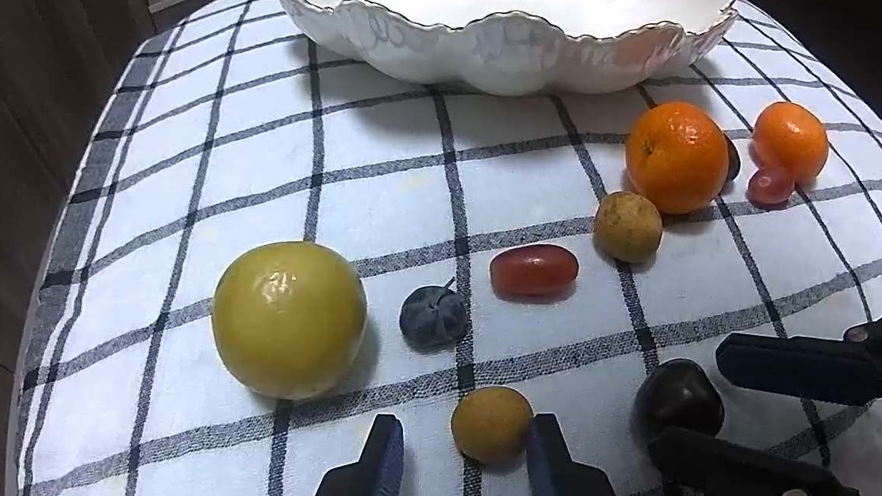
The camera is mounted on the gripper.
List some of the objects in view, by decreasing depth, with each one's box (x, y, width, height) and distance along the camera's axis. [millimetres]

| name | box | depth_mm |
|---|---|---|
| red grape | [746, 167, 48, 40] | 181 |
| small brown round fruit | [593, 191, 69, 72] | 157 |
| red grape | [490, 244, 88, 53] | 154 |
| blueberry | [399, 286, 70, 64] | 145 |
| small brown round fruit | [451, 387, 82, 78] | 121 |
| yellow green round fruit | [211, 241, 156, 159] | 115 |

